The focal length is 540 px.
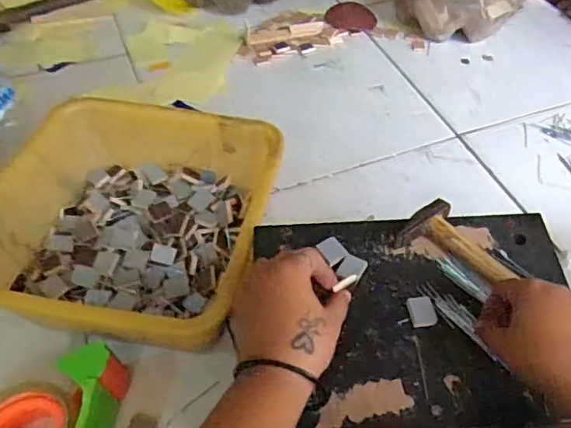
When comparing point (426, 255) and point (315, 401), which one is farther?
point (426, 255)

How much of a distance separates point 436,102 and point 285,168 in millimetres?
280

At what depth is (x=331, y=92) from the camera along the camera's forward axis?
33.66 inches

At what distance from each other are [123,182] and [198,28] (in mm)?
383

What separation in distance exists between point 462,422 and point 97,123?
0.527 meters

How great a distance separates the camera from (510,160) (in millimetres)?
735

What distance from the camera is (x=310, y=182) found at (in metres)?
0.737

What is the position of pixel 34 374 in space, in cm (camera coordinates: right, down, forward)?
(-25.4, 16.5, 59.0)

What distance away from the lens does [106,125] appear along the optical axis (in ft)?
2.238

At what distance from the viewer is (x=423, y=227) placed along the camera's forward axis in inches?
19.21

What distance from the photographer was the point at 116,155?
70.6cm

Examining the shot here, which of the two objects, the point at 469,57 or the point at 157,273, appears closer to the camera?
the point at 157,273

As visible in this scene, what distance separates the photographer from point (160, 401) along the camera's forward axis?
1.767ft

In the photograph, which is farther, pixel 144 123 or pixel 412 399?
pixel 144 123

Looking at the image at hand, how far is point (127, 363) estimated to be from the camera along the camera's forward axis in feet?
1.916

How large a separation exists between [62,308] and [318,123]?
0.469 meters

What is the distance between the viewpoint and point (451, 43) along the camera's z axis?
92.8 cm

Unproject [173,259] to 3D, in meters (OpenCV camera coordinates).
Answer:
(-0.116, 0.048, 0.593)

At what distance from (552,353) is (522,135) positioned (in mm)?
527

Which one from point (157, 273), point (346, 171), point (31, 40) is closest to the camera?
point (157, 273)

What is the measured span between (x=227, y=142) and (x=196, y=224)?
0.101 meters

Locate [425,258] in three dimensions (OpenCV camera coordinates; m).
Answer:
(0.126, 0.040, 0.473)

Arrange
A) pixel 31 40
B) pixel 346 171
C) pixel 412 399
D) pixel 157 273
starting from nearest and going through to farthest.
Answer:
pixel 412 399, pixel 157 273, pixel 346 171, pixel 31 40
